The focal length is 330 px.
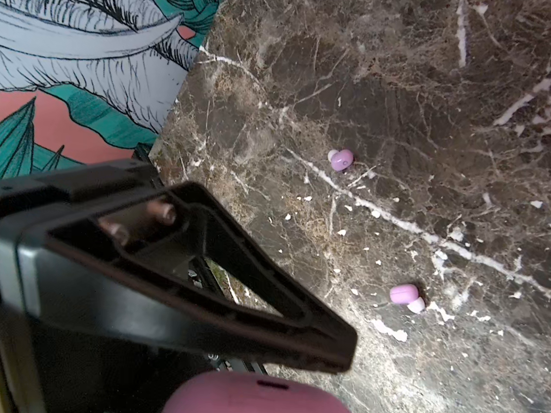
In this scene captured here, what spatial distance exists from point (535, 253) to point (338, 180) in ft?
0.55

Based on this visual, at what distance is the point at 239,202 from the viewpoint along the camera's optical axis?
426 millimetres

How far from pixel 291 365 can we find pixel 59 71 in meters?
0.57

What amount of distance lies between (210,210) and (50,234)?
0.05 meters

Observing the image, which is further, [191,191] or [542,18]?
[542,18]

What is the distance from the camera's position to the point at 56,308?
0.07m

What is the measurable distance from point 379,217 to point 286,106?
6.79 inches

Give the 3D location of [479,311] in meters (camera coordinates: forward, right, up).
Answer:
(0.245, 0.150, -0.073)

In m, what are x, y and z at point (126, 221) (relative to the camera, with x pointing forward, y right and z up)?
(0.093, -0.043, -0.004)

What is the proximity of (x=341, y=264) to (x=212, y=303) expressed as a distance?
0.836 feet

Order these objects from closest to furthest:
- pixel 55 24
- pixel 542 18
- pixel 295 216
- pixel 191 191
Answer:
pixel 191 191 → pixel 542 18 → pixel 295 216 → pixel 55 24

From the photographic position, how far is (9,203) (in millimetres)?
82

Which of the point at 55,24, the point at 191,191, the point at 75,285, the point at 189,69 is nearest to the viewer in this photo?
the point at 75,285

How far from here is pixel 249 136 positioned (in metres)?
0.43

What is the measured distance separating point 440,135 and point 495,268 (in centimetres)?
10.8

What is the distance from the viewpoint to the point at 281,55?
1.389 ft

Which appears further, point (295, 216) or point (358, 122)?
point (295, 216)

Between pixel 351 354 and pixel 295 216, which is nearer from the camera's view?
pixel 351 354

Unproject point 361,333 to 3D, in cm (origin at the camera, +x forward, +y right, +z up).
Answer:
(29.4, 7.8, -10.9)

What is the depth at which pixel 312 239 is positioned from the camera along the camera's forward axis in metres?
0.35

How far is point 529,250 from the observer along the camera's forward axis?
0.773 feet

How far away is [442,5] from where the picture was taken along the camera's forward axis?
0.31 metres

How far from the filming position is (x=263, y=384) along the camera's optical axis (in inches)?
3.16
